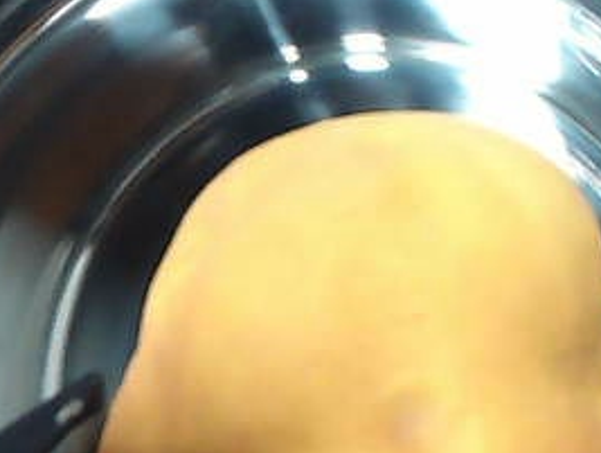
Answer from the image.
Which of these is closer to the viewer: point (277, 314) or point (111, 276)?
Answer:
point (277, 314)
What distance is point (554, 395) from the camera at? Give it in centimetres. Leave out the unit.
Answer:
9.8
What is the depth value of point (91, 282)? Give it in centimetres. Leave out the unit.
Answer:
27.2
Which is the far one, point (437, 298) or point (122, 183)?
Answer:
point (122, 183)
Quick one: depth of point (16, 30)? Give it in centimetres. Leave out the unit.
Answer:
24.3
